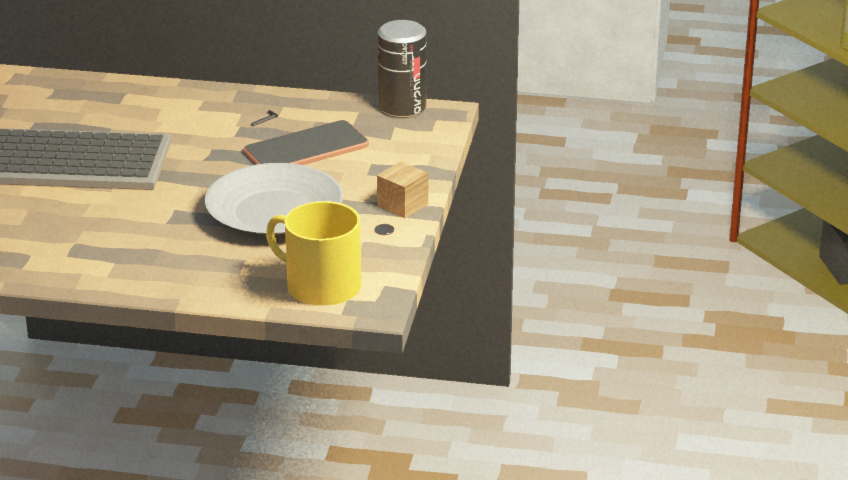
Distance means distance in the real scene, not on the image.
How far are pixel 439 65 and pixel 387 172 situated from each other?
2.120 ft

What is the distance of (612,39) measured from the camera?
4456mm

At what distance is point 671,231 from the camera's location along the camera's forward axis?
4078mm

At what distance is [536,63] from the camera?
4518 mm

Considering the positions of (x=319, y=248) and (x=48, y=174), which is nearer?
(x=319, y=248)

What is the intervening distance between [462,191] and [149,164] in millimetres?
774

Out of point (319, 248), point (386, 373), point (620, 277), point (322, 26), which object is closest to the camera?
point (319, 248)

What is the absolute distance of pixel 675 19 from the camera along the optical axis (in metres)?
4.87

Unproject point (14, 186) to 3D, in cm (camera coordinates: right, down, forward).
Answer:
(-53.6, -7.0, 279.7)

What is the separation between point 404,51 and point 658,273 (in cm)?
119.3

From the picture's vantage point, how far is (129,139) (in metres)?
2.87

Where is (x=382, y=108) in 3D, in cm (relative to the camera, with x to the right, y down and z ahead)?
(-5.8, -18.2, 296.0)

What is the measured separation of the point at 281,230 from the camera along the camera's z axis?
105.98 inches

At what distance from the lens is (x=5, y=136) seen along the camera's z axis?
113.29 inches

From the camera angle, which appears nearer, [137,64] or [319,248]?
[319,248]

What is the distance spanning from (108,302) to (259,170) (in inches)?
12.88

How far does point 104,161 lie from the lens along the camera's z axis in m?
2.82

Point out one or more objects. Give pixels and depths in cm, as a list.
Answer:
- mug (320,252): 251.5 cm
- phone (308,144): 287.5 cm
